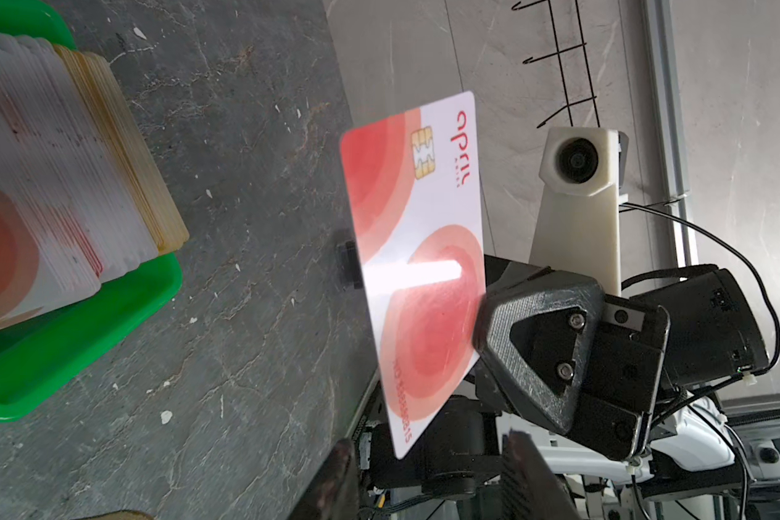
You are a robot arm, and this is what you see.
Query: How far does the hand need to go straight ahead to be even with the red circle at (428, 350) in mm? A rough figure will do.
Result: 30
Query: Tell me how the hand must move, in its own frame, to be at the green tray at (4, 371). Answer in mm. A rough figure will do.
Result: 157 left; 26 down; 55 forward
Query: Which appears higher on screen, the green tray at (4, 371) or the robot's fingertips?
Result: the green tray at (4, 371)
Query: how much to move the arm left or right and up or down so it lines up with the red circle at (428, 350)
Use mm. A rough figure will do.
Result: 0 left; 5 up
